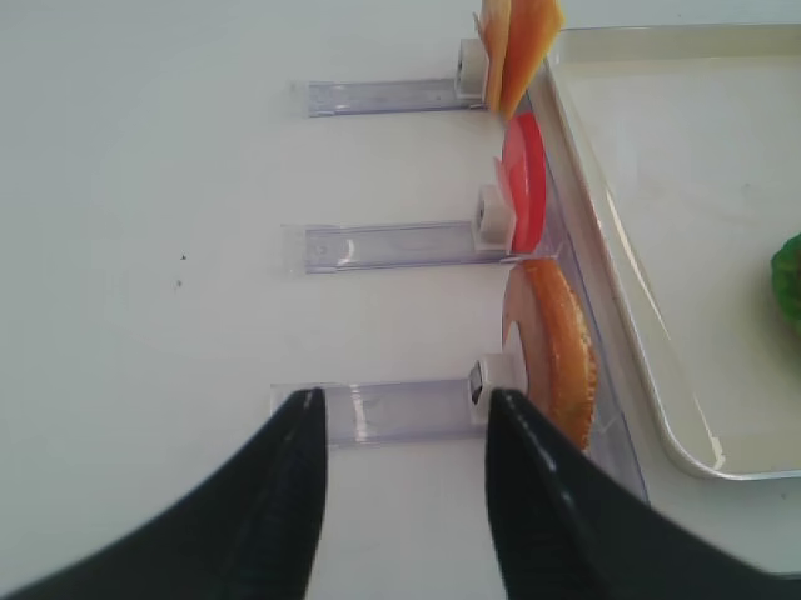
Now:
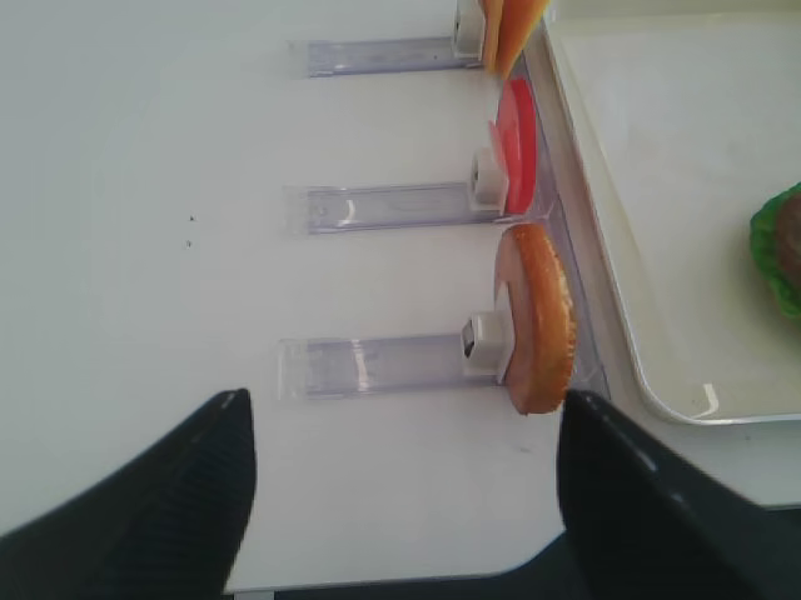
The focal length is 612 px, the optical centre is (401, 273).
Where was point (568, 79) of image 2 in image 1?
[574, 120]
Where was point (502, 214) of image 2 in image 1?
[509, 253]
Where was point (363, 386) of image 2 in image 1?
[361, 436]
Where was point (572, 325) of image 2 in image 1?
[592, 366]
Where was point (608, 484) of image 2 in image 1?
on the gripper
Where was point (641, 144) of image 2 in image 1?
[651, 184]
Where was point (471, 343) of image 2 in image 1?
[478, 388]
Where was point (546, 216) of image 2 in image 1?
[555, 256]
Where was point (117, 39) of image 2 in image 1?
[116, 79]
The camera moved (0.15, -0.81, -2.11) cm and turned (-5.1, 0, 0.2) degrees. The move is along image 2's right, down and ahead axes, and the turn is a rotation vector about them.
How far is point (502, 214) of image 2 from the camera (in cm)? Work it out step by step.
Same point in image 1: (509, 253)
Lens distortion: small
With the camera's turn undone = (509, 253) rotated by (5.1, 0, -0.2) degrees = (510, 198)
Shift in y = 198 - 214 = -16 px
Pixels from centre = 198 - 273 = -75 px
Depth = (focal length * move down - pixels from centre * move ahead) / shift = (612 * (-0.81) - (-75) * (-2.11)) / (-16) = (-495.72 - 158.25) / (-16) = -653.97 / (-16) = 40.9 cm
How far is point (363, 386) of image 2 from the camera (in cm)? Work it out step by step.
Same point in image 1: (361, 436)
Lens distortion: small
With the camera's turn undone = (361, 436) rotated by (5.1, 0, -0.2) degrees = (362, 379)
Shift in y = 379 - 386 = -7 px, too small to triangulate
Depth: about 34.9 cm
